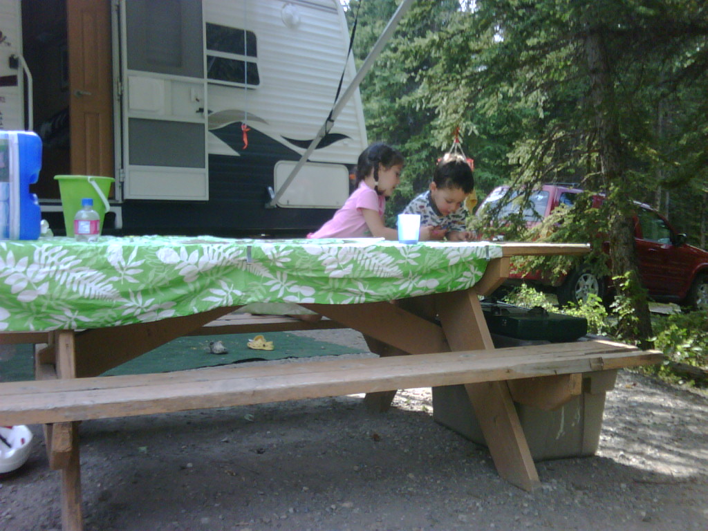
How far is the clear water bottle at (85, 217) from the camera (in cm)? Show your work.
Endpoints: (86, 197), (86, 241)
True span ≈ 15.2 cm
Apparent span = 241 − 197 = 44 px
Focal length ≈ 660 px
Distance = focal length × true span ÷ apparent span = 660 × 15.2 ÷ 44 = 228.0 cm
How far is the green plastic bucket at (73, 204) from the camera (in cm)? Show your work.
Endpoints: (73, 174), (73, 236)
True span ≈ 22.4 cm
Apparent span = 236 − 174 = 62 px
Distance = focal length × true span ÷ apparent span = 660 × 22.4 ÷ 62 = 238.5 cm
